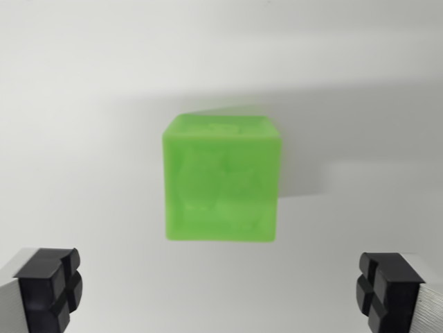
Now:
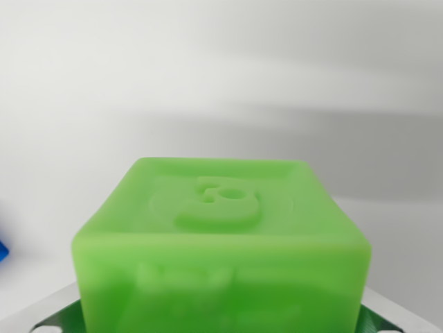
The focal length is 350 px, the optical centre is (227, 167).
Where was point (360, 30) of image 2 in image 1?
[235, 64]
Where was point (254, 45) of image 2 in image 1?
[131, 97]
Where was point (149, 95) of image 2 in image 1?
[37, 164]
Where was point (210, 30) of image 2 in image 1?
[81, 90]
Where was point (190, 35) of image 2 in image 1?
[63, 98]
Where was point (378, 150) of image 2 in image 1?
[286, 179]
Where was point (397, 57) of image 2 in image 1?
[281, 84]
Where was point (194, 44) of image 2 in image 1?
[70, 107]
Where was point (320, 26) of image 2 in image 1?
[192, 66]
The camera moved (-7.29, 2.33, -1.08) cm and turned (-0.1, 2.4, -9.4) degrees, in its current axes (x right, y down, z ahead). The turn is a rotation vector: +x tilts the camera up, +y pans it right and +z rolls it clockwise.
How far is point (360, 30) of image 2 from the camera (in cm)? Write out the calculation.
In image 1: (235, 64)
Lens distortion: small
Without the rotation = (235, 64) rotated by (0.1, -2.4, 9.4) degrees = (237, 65)
Parallax in x = 237 − 360 = -123 px
Pixels from centre = 237 − 227 = 10 px
Depth = (focal length × move right − pixels from centre × move ahead) / parallax = (350 × (-7.29) − 10 × (-1.08)) / (-123) = (-2551.5 − (-10.8)) / (-123) = -2540.7 / (-123) = 20.7 cm
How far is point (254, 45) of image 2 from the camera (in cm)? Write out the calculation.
In image 1: (131, 97)
Lens distortion: small
Without the rotation = (131, 97) rotated by (0.1, -2.4, 9.4) degrees = (128, 79)
Parallax in x = 128 − 254 = -126 px
Pixels from centre = 128 − 227 = -99 px
Depth = (focal length × move right − pixels from centre × move ahead) / parallax = (350 × (-7.29) − (-99) × (-1.08)) / (-126) = (-2551.5 − 106.92) / (-126) = -2658.42 / (-126) = 21.1 cm
